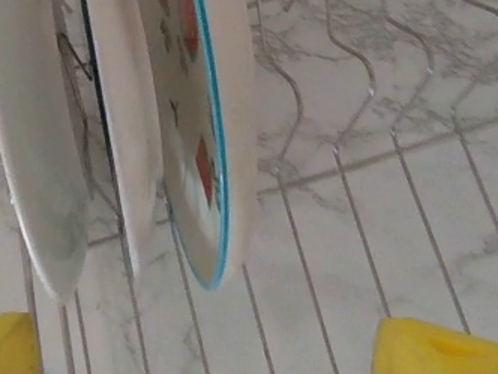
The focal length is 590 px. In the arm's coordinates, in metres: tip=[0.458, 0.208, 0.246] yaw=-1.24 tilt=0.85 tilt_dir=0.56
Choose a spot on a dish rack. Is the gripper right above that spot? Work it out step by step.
Dish rack: at (470, 164)
Going straight down, the gripper lands at: (324, 354)
Offset right in the image: about 0.082 m
Offset up in the image: about 0.090 m
Image right, in the arm's axes = (cos(yaw), sin(yaw)) = (cos(-1.24), sin(-1.24)) = (0.325, -0.946)
Image up, in the arm's axes = (-sin(yaw), cos(yaw)) = (0.946, 0.325)
Move = offset right * image right + offset up * image up = 0.082 * (0.325, -0.946) + 0.090 * (0.946, 0.325) = (0.112, -0.048) m
Target = tip + move = (0.458, 0.208) + (0.112, -0.048) = (0.570, 0.160) m
Length of the move = sqrt(0.112^2 + (-0.048)^2) = 0.122 m
Lined up (within 0.02 m)? 0.122 >= 0.02, so no
